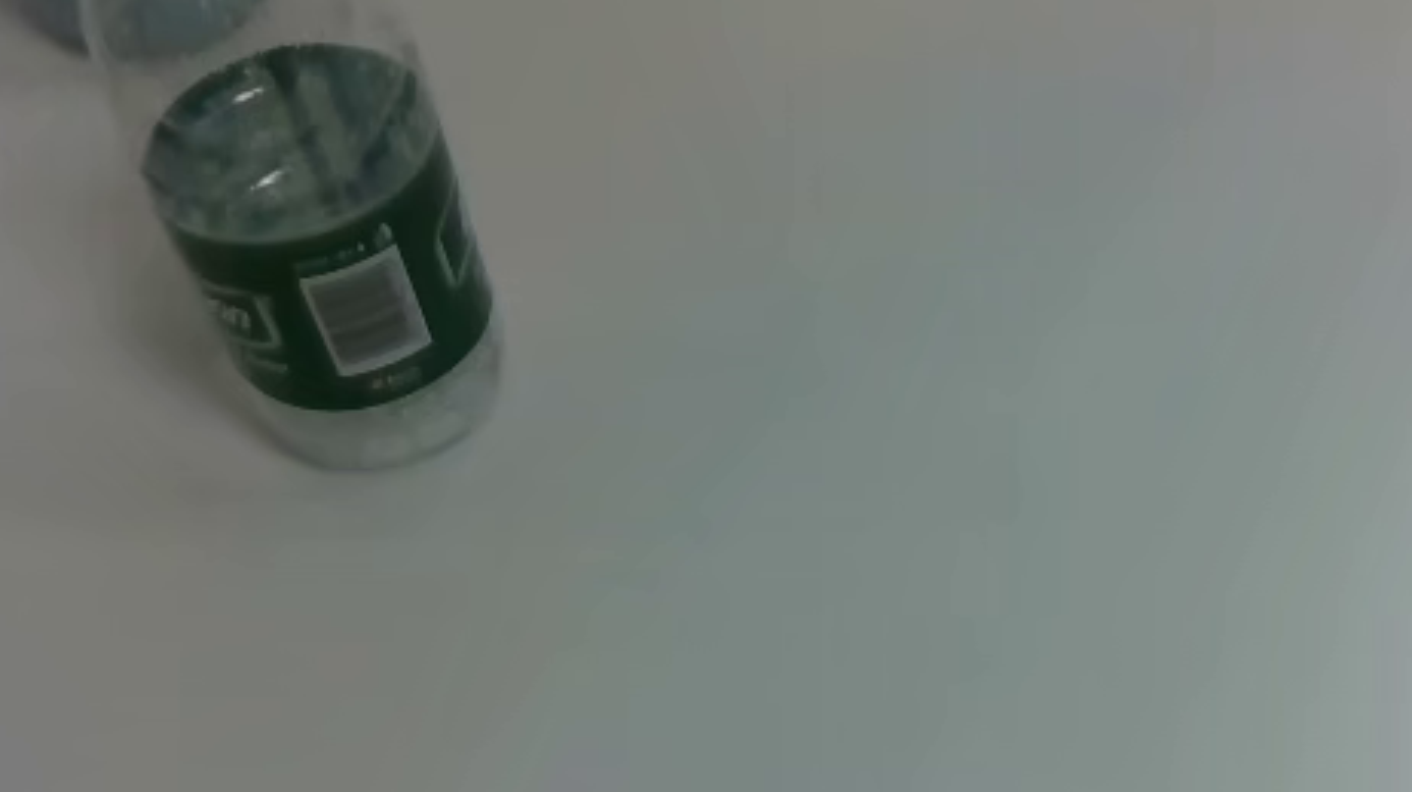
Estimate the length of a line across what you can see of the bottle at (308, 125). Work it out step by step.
Real size: about 5.3 cm
Edges: (149, 193), (422, 78)
Size in the image = sqrt((422 - 149)^2 + (193 - 78)^2) = 296 px
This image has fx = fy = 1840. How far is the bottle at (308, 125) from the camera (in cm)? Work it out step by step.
Depth = focal length * real size / size in the image = 1840 * 5.3 / 296 = 32.9 cm
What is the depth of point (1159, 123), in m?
0.47
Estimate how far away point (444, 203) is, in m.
0.37
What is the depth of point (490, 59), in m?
0.49
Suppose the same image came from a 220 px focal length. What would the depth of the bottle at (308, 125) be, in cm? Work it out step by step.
Depth = focal length * real size / size in the image = 220 * 5.3 / 296 = 3.9 cm
